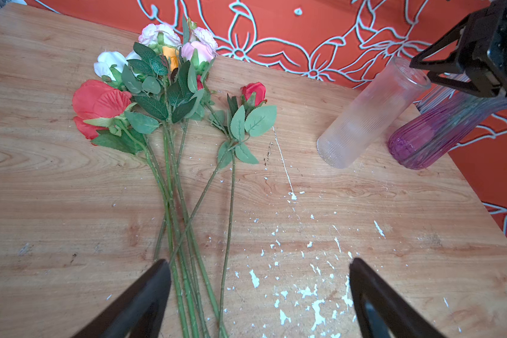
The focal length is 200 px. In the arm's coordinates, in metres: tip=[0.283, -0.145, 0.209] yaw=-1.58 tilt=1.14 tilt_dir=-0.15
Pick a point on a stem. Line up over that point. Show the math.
Stem: at (224, 271)
Spot straight below the gripper: (206, 300)
Offset right in the image ~ 0.017 m
Offset up in the image ~ 0.028 m
Image right, in the arm's axes = (cos(yaw), sin(yaw)) = (cos(-1.58), sin(-1.58)) = (-0.009, -1.000)
Image up, in the arm's axes = (-sin(yaw), cos(yaw)) = (1.000, -0.009)
Move = offset right * image right + offset up * image up = 0.017 * (-0.009, -1.000) + 0.028 * (1.000, -0.009) = (0.028, -0.017) m
Goal = tip + move = (0.283, -0.145) + (0.028, -0.017) = (0.311, -0.162) m
Distance to move = sqrt(0.028**2 + (-0.017)**2) = 0.033 m
Lined up already (within 0.02 m)? 0.033 >= 0.02, so no
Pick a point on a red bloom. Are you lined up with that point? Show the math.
Red bloom: at (98, 101)
Spot straight below the gripper: (206, 300)
Offset right in the image ~ -0.187 m
Offset up in the image ~ 0.210 m
Image right, in the arm's axes = (cos(yaw), sin(yaw)) = (cos(-1.58), sin(-1.58)) = (-0.009, -1.000)
Image up, in the arm's axes = (-sin(yaw), cos(yaw)) = (1.000, -0.009)
Move = offset right * image right + offset up * image up = -0.187 * (-0.009, -1.000) + 0.210 * (1.000, -0.009) = (0.212, 0.185) m
Goal = tip + move = (0.283, -0.145) + (0.212, 0.185) = (0.495, 0.040) m
Distance to move = sqrt(0.212**2 + 0.185**2) = 0.281 m
Lined up (within 0.02 m)? 0.281 >= 0.02, so no
